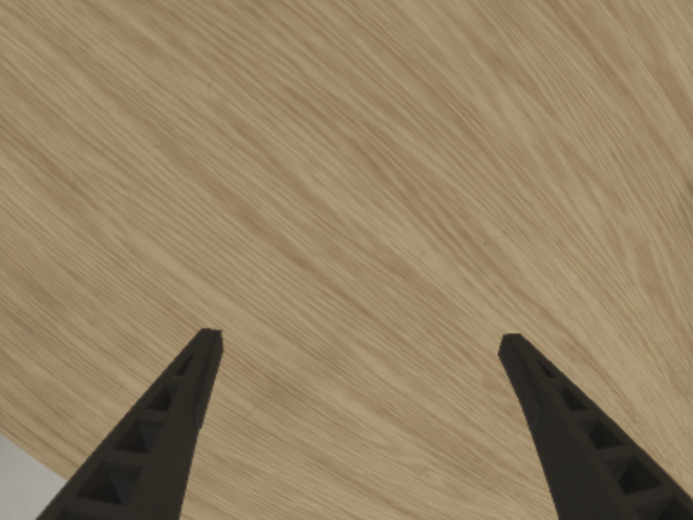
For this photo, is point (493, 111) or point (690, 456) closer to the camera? point (493, 111)
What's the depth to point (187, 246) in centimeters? 18.3 centimeters
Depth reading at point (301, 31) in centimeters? 15.1 centimeters
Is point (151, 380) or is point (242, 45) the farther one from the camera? point (151, 380)
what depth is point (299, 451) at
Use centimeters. 23.3 centimeters
